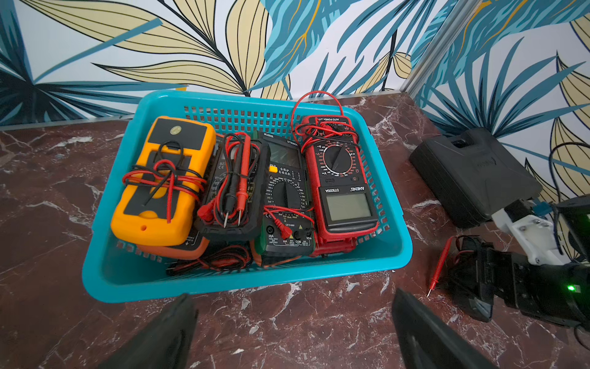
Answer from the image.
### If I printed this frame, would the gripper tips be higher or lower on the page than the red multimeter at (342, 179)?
lower

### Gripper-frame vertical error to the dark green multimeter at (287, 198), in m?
down 0.053 metres

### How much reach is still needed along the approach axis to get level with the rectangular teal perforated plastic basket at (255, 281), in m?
roughly 0.081 metres

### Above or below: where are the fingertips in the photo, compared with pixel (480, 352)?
above

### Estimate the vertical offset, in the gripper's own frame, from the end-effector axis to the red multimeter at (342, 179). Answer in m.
down 0.046 metres

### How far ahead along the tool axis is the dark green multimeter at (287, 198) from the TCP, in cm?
roughly 17.5 centimetres

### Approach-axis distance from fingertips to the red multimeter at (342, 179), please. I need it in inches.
roughly 8.5 inches

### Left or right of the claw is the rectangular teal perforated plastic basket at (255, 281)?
left

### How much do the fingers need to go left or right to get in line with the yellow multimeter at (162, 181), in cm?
left 12.9 centimetres

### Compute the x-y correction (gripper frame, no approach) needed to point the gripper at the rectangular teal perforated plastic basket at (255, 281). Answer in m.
left 0.038 metres; down 0.087 metres

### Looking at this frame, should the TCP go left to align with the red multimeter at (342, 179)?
no

